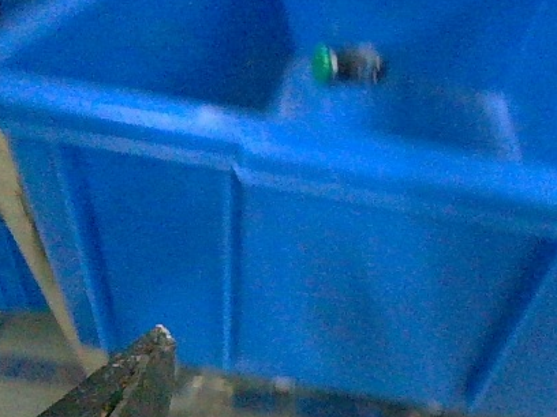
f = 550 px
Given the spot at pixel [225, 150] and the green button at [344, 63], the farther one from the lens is the green button at [344, 63].
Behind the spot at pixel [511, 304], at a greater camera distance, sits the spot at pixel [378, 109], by 33.9 cm.
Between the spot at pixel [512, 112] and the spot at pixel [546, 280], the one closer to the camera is the spot at pixel [546, 280].
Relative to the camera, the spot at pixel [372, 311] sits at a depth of 24.6 cm.
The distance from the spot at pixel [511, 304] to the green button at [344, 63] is 40.2 cm.
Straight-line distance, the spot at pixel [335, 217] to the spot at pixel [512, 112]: 44.9 cm.
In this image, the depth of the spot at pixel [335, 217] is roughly 20.9 cm.
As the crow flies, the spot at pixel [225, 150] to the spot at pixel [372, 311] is 10.2 cm.
